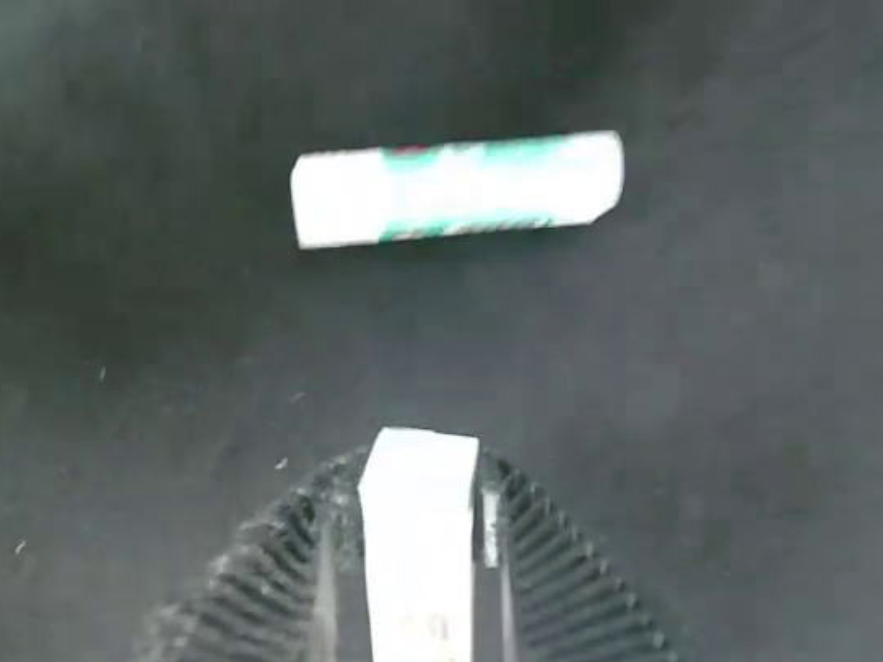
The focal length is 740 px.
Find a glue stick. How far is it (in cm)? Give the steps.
Pixel: (457, 191)
Edge pixels: (291, 203), (623, 175)
Apparent span = sqrt((623 - 291)**2 + (203 - 175)**2) = 333 px
Actual span ~ 9.5 cm
Distance = focal length * actual span / apparent span = 740 * 9.5 / 333 = 21.1 cm
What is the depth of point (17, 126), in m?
0.195
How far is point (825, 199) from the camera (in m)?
0.240
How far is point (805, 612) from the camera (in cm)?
27.2
